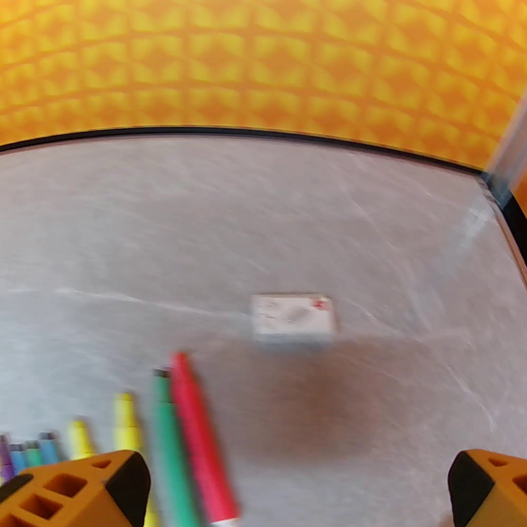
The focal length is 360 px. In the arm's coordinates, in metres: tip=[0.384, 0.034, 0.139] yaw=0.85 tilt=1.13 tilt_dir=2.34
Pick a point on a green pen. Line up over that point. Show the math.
Green pen: pixel (171, 444)
Where the gripper would land: (261, 494)
Gap right in the image ≈ -0.056 m
Gap up in the image ≈ 0.026 m
Image right, in the arm's axes = (cos(yaw), sin(yaw)) = (cos(0.85), sin(0.85)) = (0.660, 0.751)
Image up, in the arm's axes = (-sin(yaw), cos(yaw)) = (-0.751, 0.660)
Move = gap right × image right + gap up × image up = -0.056 × (0.660, 0.751) + 0.026 × (-0.751, 0.660) = (-0.056, -0.025) m
Target = tip + move = (0.384, 0.034) + (-0.056, -0.025) = (0.328, 0.009) m
Length of the move = √((-0.056)² + (-0.025)²) = 0.061 m
Already lined up (within 0.02 m)? 0.061 ≥ 0.02, so no
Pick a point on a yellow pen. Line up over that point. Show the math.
Yellow pen: pixel (126, 431)
Where the gripper would land: (261, 494)
Gap right in the image ≈ -0.089 m
Gap up in the image ≈ 0.031 m
Image right, in the arm's axes = (cos(yaw), sin(yaw)) = (cos(0.85), sin(0.85)) = (0.660, 0.751)
Image up, in the arm's axes = (-sin(yaw), cos(yaw)) = (-0.751, 0.660)
Move = gap right × image right + gap up × image up = -0.089 × (0.660, 0.751) + 0.031 × (-0.751, 0.660) = (-0.082, -0.046) m
Target = tip + move = (0.384, 0.034) + (-0.082, -0.046) = (0.302, -0.012) m
Length of the move = √((-0.082)² + (-0.046)²) = 0.094 m
Already lined up (within 0.02 m)? 0.094 ≥ 0.02, so no
